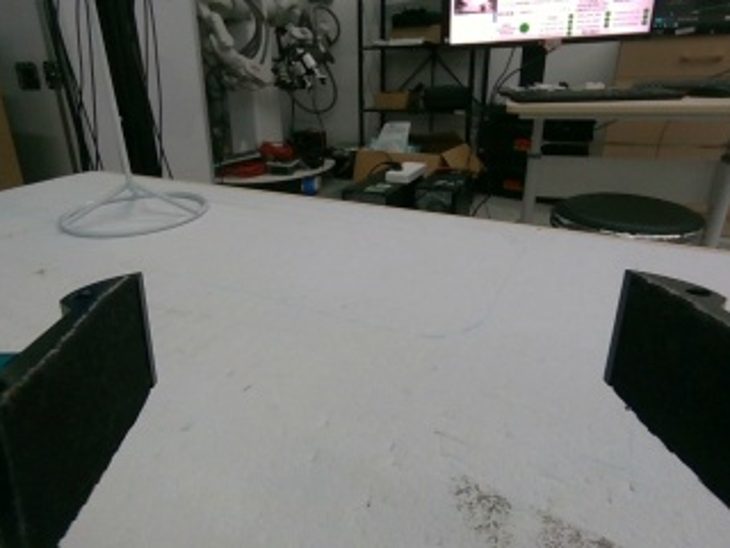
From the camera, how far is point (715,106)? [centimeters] 123.5 centimeters.
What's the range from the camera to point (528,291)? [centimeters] 30.8 centimeters.
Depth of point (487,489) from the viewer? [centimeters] 16.8 centimeters.
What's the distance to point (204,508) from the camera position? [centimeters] 15.8 centimeters.
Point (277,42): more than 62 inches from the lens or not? Yes.
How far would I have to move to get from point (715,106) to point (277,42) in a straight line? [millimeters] 2236 millimeters.
